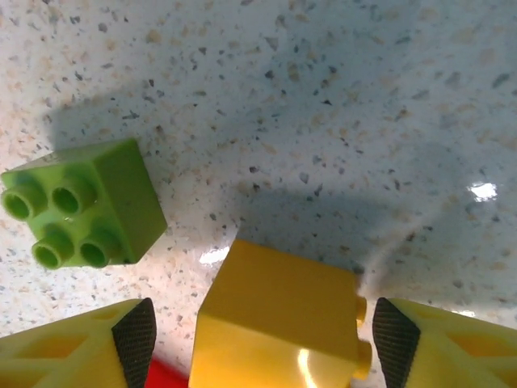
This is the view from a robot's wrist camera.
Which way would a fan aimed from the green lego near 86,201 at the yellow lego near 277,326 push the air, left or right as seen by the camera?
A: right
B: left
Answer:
A
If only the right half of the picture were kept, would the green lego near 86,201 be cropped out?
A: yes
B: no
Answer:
A
